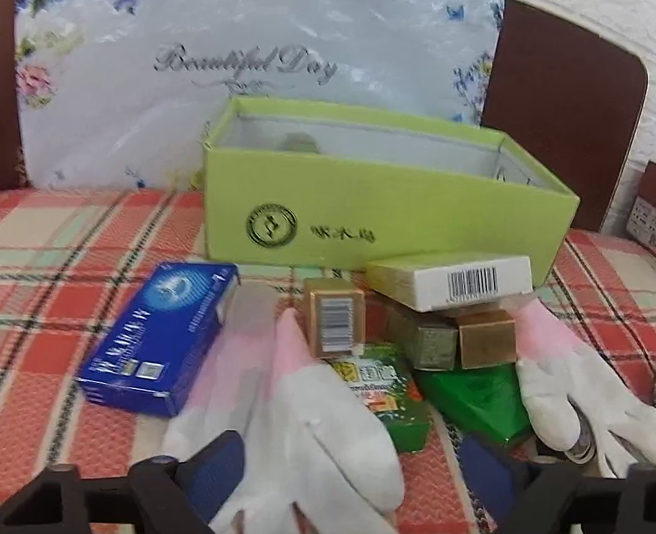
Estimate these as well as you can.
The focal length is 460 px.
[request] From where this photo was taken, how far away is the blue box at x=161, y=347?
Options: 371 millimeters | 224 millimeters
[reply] 224 millimeters
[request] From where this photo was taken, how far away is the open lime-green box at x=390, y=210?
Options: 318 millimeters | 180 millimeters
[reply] 318 millimeters
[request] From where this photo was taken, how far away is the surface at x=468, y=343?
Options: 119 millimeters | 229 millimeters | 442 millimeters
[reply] 229 millimeters
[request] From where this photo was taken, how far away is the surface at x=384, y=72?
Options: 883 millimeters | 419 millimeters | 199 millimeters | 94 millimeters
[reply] 419 millimeters
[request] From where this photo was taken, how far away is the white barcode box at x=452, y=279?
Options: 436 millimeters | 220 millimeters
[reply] 220 millimeters
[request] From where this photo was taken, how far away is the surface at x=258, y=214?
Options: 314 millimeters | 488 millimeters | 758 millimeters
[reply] 314 millimeters
